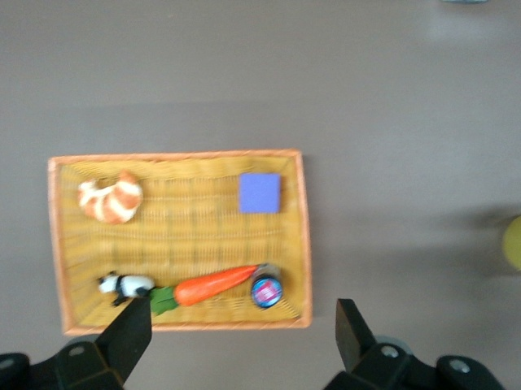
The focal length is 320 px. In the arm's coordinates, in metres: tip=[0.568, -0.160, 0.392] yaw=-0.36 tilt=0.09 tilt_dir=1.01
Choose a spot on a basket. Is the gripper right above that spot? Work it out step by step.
Basket: at (187, 231)
Going straight down, the gripper lands at: (253, 234)
Error right in the picture ≈ -0.116 m
Error up in the picture ≈ 0.007 m
Picture right, in the arm's axes = (cos(yaw), sin(yaw)) = (cos(-0.36), sin(-0.36)) = (0.936, -0.352)
Picture up, in the arm's axes = (-sin(yaw), cos(yaw)) = (0.352, 0.936)
Move = error right × picture right + error up × picture up = -0.116 × (0.936, -0.352) + 0.007 × (0.352, 0.936) = (-0.106, 0.047) m
Target = tip + move = (0.568, -0.160) + (-0.106, 0.047) = (0.462, -0.113) m
Distance to move = √((-0.106)² + 0.047²) = 0.116 m
Lined up (within 0.02 m)? 0.116 ≥ 0.02, so no
